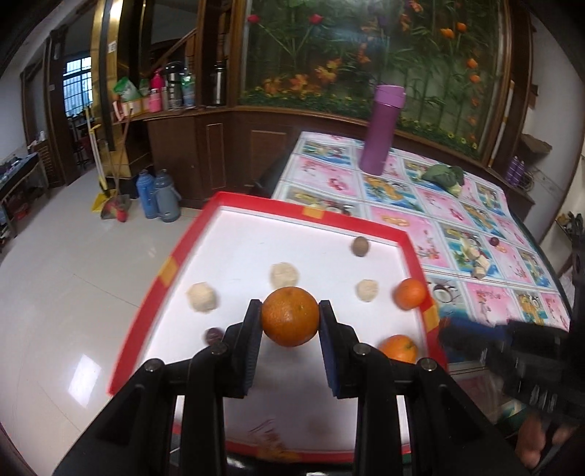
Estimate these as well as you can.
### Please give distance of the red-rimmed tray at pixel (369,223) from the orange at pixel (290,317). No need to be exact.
22 cm

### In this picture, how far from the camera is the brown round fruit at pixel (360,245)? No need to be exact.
26 cm

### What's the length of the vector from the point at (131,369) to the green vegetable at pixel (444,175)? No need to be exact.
71 cm

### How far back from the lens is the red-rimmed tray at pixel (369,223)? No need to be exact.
28 cm

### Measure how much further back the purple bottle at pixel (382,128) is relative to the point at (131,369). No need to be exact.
29 cm

